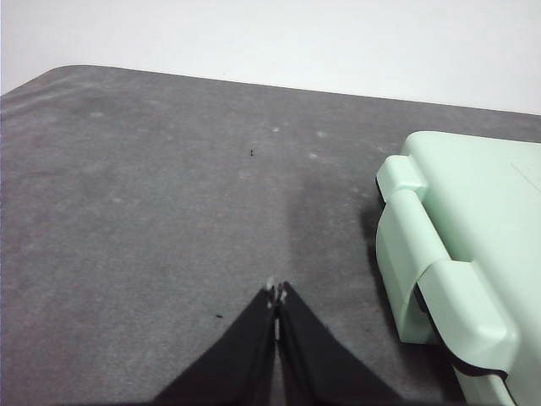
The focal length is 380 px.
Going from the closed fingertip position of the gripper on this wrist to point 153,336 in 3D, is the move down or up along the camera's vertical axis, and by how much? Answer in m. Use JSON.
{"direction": "down", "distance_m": 0.051}

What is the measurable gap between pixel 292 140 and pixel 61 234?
0.289 metres

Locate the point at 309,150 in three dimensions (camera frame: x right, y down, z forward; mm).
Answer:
(41, -65, 475)

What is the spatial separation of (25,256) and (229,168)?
0.205 m

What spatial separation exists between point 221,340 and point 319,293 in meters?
0.200

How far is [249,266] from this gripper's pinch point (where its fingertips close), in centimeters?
17.4

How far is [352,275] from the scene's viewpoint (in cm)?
29.7

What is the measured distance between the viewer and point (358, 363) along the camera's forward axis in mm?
77

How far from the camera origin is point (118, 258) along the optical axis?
0.287m

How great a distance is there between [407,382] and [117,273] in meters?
0.203

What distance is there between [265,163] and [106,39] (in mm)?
414

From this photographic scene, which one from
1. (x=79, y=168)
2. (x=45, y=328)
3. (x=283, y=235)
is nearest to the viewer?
(x=45, y=328)

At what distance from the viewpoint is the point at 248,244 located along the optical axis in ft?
1.034

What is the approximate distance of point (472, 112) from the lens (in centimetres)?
66.0

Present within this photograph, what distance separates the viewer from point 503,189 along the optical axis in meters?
0.251

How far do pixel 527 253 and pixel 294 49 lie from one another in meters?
0.543

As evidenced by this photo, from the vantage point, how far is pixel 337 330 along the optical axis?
25.3 cm

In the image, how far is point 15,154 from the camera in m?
0.395

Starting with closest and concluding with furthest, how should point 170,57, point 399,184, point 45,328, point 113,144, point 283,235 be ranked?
point 45,328 < point 399,184 < point 283,235 < point 113,144 < point 170,57

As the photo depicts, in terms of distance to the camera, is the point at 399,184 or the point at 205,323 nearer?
the point at 205,323

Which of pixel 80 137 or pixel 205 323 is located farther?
pixel 80 137

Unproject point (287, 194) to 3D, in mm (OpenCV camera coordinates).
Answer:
(11, -9, 387)

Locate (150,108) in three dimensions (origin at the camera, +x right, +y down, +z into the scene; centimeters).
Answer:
(-17.5, -13.1, 53.5)

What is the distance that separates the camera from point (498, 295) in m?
0.180

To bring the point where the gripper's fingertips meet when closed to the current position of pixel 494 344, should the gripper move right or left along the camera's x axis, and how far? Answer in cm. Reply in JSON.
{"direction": "right", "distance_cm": 9.4}

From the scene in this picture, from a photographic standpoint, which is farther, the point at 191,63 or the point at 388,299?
the point at 191,63

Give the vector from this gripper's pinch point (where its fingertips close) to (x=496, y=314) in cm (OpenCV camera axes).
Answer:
(9.8, 2.0, 5.0)
